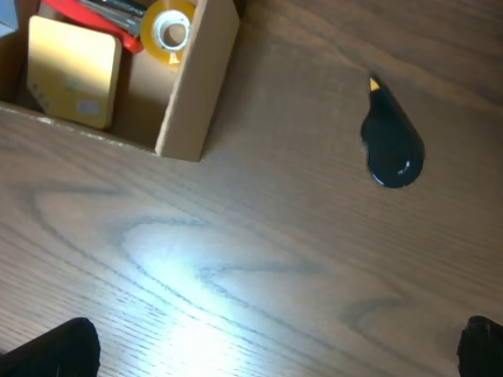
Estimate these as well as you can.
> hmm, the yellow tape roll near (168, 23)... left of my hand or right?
left
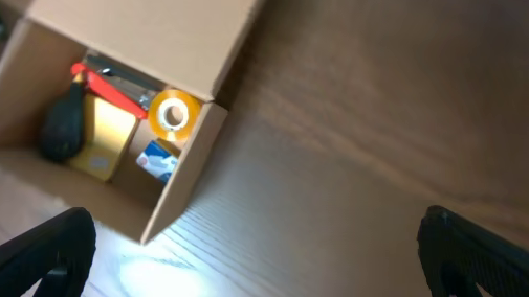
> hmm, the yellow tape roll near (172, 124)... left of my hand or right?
left
